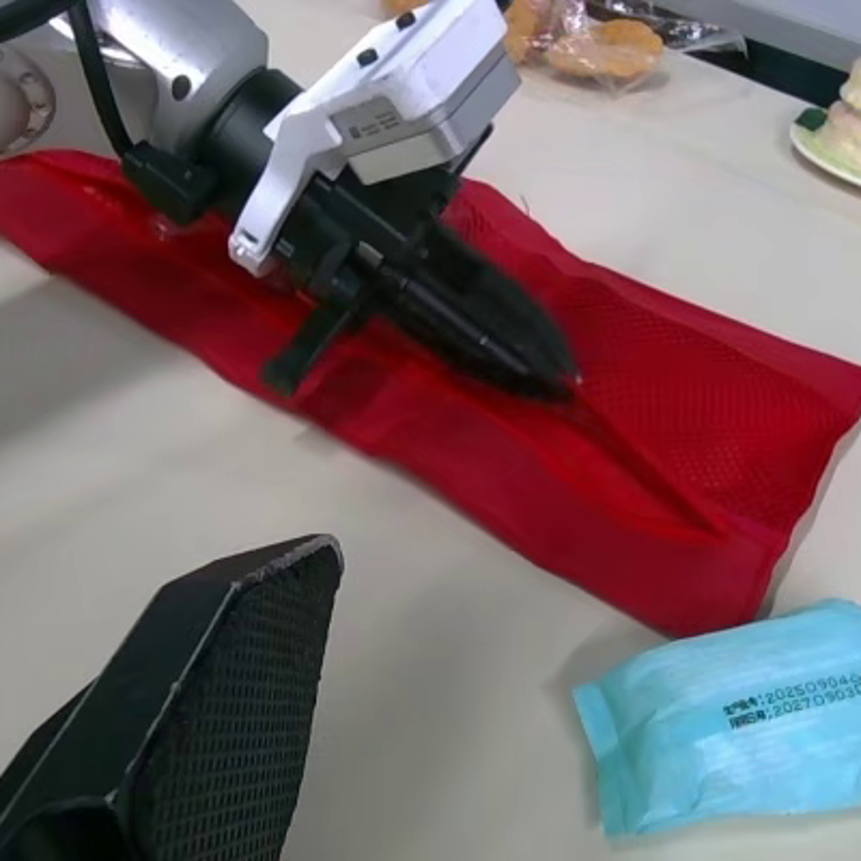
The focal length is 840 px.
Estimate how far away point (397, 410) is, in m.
0.28
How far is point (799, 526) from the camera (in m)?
0.29
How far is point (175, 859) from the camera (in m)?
0.06
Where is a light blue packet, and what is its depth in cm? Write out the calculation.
Pixel: (786, 715)
Endpoints: (735, 630), (784, 813)
Apparent size = √((784 − 735)² + (813 − 630)²) = 189 px
True size ≈ 4.7 cm
Distance from the camera = focal length × true size ÷ apparent size = 840 × 4.7 ÷ 189 = 20.9 cm
